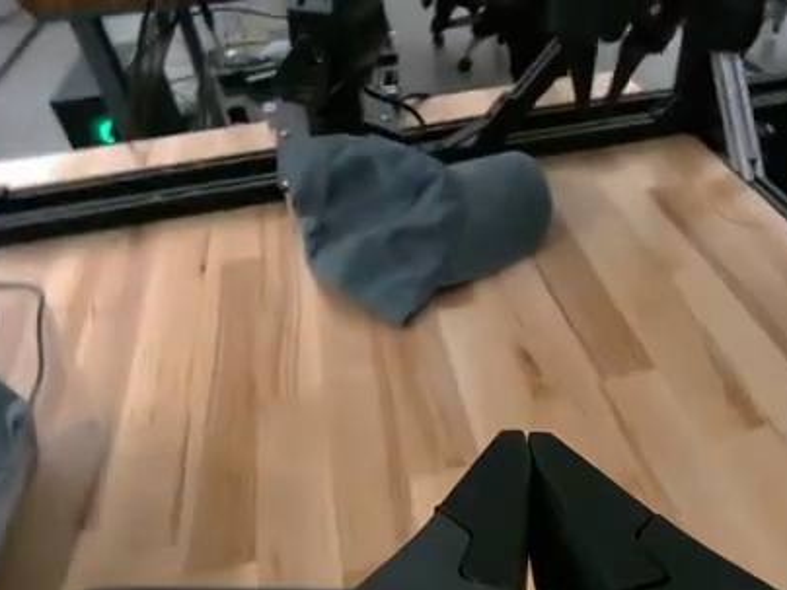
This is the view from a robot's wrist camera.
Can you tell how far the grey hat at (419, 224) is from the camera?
approx. 48 cm
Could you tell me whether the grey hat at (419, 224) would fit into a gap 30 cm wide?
yes
